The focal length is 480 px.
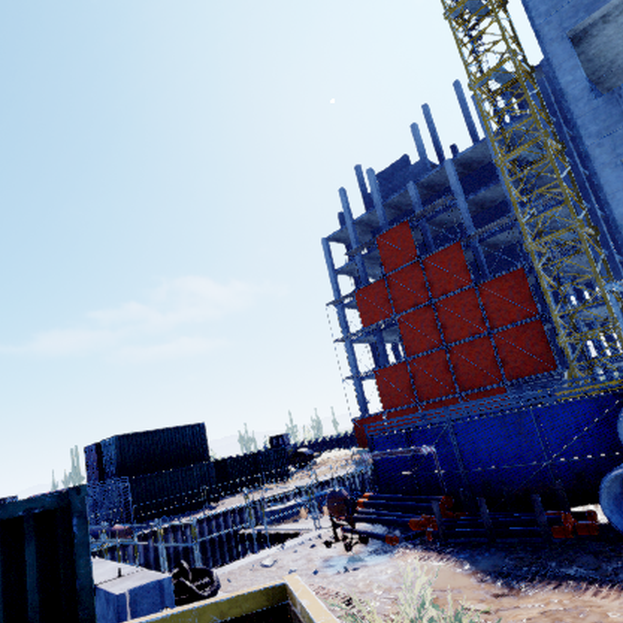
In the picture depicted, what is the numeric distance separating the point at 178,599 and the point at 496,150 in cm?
2660

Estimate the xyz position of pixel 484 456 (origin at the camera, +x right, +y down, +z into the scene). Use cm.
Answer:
(397, 336, 1114)

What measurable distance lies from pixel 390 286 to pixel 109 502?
28854 mm

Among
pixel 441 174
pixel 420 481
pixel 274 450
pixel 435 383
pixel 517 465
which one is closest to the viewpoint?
pixel 517 465

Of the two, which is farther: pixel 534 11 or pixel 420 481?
pixel 534 11

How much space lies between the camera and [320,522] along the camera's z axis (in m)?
15.7

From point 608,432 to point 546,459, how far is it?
4.41 ft

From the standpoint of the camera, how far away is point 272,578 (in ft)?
32.8

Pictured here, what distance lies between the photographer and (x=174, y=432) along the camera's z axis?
99.9 feet

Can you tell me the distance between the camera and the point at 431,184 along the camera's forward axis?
4623 centimetres

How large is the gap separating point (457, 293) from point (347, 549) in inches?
1235

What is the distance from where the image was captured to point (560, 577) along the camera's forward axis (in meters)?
7.36

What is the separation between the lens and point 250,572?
425 inches

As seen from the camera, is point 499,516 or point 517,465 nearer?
point 499,516

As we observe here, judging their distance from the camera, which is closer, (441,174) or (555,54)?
(555,54)

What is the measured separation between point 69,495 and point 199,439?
1126 inches

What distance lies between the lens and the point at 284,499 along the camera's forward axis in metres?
28.4

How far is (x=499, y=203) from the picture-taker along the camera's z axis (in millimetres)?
43610

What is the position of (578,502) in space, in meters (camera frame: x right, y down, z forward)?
(5.33, 3.84, 9.73)

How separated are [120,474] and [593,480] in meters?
25.3

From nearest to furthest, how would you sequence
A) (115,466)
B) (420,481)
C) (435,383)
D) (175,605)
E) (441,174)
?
1. (175,605)
2. (420,481)
3. (115,466)
4. (435,383)
5. (441,174)

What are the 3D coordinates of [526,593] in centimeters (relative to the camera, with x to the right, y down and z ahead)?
(314, 415, 709)

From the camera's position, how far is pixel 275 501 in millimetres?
27978
